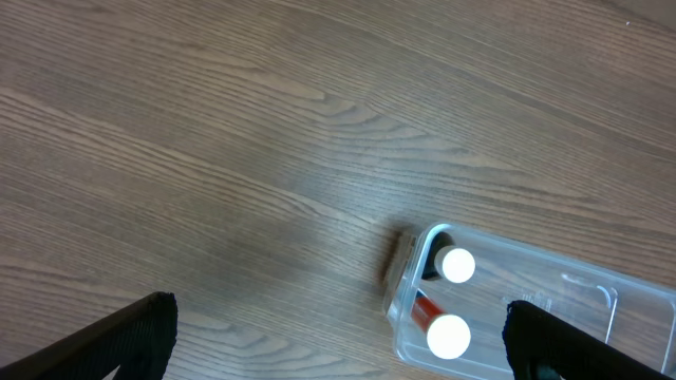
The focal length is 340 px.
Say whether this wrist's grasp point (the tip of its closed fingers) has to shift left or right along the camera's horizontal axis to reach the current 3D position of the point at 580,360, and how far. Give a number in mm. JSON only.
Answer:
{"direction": "right", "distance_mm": 48}

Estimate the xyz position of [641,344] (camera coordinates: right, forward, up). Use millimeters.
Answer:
(390, 439, -198)

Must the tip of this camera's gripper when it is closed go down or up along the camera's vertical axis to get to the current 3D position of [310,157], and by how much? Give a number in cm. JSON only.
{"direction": "up", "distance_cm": 7.2}

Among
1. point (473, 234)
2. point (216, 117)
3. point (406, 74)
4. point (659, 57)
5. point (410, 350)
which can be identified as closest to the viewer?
point (410, 350)

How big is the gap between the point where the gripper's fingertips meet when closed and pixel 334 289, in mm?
309

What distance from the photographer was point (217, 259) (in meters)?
0.38

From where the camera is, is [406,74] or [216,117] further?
[406,74]

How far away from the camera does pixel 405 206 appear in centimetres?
40.7

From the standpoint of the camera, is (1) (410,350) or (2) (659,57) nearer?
(1) (410,350)

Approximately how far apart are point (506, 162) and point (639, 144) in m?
0.19

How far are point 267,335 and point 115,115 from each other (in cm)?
29.5

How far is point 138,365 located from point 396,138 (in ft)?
1.19

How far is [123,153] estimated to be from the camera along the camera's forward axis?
371mm

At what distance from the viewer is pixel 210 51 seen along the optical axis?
38.7 cm

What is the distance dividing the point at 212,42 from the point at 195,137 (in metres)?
0.11

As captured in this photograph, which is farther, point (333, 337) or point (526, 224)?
point (526, 224)

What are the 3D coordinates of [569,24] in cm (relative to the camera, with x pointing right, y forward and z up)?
(30.0, 44.2, 21.7)

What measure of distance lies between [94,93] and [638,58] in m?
0.67

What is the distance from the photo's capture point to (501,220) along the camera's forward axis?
421mm

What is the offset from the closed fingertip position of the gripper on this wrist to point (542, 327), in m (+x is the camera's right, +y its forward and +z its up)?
(0.048, -0.016, 0.002)

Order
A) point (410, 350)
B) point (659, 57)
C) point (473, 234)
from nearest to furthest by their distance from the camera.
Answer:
1. point (410, 350)
2. point (473, 234)
3. point (659, 57)

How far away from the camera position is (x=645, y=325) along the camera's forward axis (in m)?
0.44

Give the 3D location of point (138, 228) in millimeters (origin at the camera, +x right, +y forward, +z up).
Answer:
(-218, 371, -41)

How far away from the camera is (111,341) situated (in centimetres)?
6.9

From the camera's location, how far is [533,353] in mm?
82

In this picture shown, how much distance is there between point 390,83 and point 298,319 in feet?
0.97

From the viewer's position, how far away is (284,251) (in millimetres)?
388
